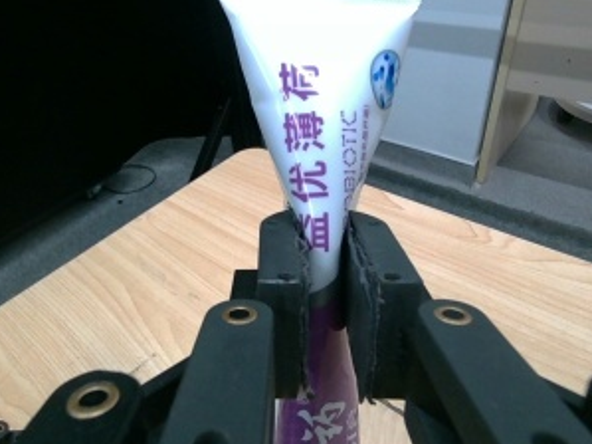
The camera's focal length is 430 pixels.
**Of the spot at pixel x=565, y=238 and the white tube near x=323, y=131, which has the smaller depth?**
The white tube near x=323, y=131 sits closer.

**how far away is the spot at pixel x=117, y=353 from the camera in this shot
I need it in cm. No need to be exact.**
Estimated at 31 centimetres.

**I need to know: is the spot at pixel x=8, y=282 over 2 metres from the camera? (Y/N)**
N.

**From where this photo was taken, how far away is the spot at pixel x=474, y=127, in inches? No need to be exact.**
It's 52 inches away.

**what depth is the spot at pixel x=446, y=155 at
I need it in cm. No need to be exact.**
Maybe 144 centimetres.

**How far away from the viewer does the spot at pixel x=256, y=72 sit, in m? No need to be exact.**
Estimated at 0.08 metres.

